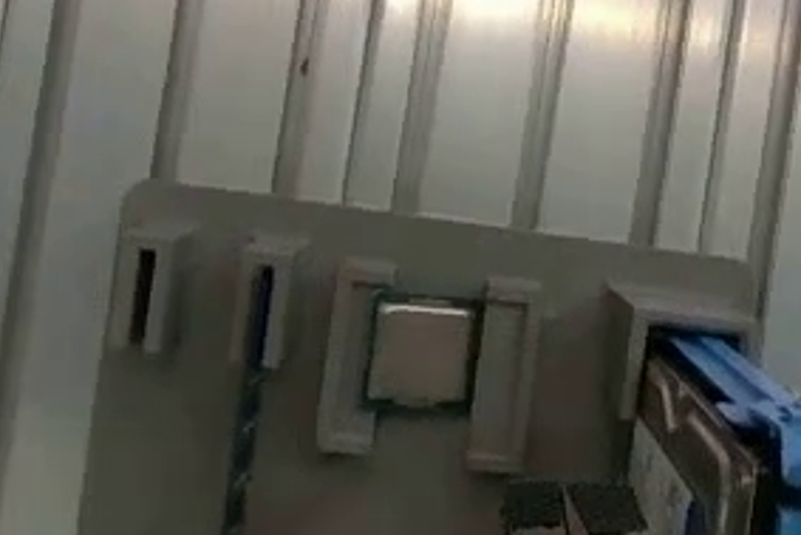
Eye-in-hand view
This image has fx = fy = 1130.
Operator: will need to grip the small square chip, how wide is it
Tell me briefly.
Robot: I'd say 1.2 in.
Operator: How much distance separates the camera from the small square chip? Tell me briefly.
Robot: It's roughly 13.9 in from the lens.
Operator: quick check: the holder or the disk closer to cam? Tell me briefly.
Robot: The disk is the nearer one.
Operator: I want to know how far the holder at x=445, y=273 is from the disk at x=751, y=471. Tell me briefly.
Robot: Estimated: 6.1 in.
